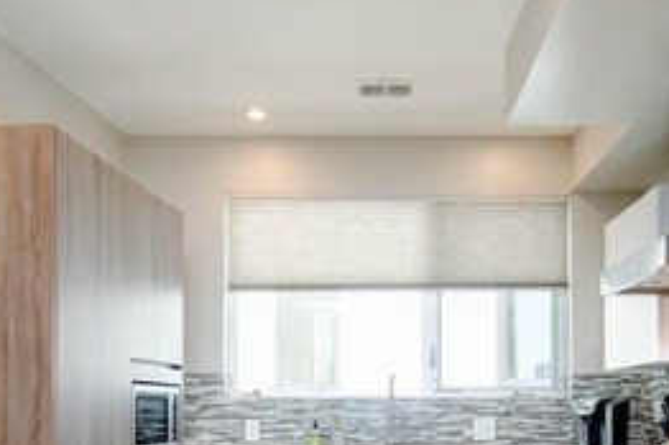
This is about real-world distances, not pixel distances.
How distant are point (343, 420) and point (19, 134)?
8.55 ft

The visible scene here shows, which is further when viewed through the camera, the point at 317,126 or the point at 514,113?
the point at 317,126

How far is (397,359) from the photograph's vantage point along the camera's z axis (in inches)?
214

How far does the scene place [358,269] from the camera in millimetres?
5507

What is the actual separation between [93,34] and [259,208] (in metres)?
1.65

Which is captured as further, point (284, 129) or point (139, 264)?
point (284, 129)

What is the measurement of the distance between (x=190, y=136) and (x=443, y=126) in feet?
4.75

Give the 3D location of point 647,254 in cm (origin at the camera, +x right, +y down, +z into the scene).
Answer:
(116, 12, 348)

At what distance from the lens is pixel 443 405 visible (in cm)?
533

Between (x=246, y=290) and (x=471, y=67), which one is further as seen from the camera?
(x=246, y=290)

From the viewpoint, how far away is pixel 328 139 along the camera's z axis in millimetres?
5627

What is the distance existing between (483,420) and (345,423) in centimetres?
78

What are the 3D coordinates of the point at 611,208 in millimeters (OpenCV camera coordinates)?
(1592, -77, 5445)

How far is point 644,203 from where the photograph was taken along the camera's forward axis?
4.07m

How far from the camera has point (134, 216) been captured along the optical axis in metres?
4.23

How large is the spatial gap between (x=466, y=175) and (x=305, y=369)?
1.45 metres

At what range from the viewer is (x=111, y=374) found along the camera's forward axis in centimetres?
385

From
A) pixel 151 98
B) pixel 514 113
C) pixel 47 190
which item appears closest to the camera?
pixel 47 190

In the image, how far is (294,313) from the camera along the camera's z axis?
18.2 ft

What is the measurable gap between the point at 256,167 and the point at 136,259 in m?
1.52

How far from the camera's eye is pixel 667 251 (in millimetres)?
3266

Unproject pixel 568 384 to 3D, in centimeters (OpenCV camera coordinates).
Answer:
(133, 92, 529)

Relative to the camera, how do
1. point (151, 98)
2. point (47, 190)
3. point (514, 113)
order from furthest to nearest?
1. point (151, 98)
2. point (514, 113)
3. point (47, 190)
